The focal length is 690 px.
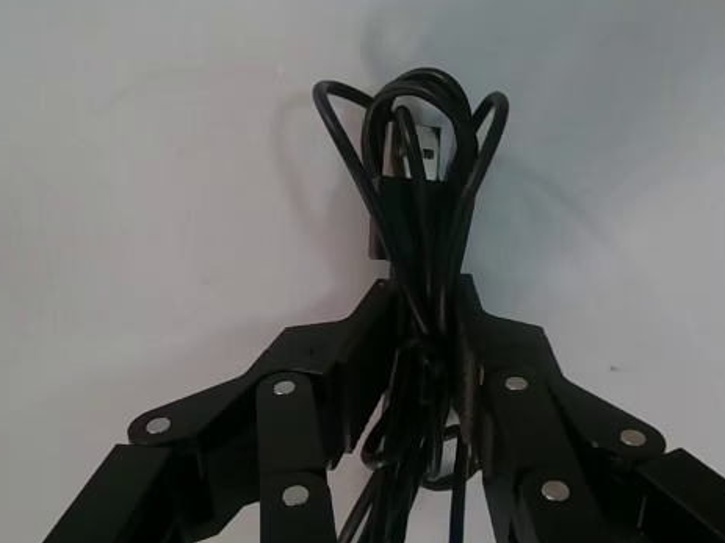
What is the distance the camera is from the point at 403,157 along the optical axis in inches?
5.90

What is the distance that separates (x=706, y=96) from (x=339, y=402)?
13.9cm

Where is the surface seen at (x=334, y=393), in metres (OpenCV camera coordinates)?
(-0.005, 0.020, 0.114)

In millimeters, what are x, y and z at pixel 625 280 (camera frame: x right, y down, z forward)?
(71, 3, 183)

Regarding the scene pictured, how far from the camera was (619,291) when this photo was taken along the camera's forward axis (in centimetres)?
18.2

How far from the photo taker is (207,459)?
0.326ft

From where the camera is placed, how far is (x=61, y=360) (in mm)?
155

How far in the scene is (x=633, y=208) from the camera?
0.598ft

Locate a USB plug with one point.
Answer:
(429, 160)

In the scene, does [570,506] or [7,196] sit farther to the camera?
[7,196]

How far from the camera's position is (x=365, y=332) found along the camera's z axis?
12.8cm

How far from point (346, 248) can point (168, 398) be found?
0.181 ft

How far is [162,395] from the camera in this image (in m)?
0.16

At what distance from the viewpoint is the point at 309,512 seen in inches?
3.21

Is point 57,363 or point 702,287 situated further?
point 702,287

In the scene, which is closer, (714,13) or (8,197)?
(8,197)

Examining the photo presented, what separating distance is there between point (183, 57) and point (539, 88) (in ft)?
0.29

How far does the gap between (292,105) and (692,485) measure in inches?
4.62
